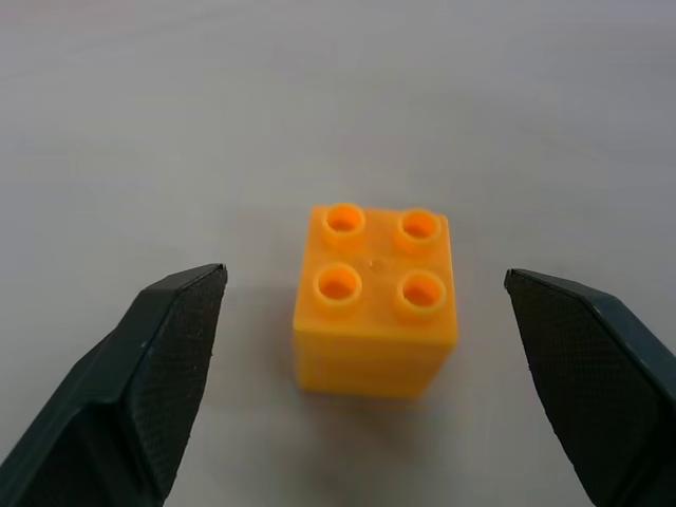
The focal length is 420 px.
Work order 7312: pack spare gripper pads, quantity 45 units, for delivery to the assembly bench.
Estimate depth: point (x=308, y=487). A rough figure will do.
About 90 millimeters from the camera.
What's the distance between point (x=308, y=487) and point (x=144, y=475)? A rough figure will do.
Looks like 41 millimeters.
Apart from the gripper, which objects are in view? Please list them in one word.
Brick
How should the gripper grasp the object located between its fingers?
It should centre its fingers on two opposite side walls and close gently until the object is held securely.
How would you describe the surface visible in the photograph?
The surface is plain, smooth-looking and pale grey.
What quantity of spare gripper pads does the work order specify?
The work order specifies 45 units of spare gripper pads.
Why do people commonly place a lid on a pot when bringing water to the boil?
A lid retains heat and steam, which helps the water to boil sooner.
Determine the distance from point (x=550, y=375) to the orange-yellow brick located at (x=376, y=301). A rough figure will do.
It comes to 37 millimeters.
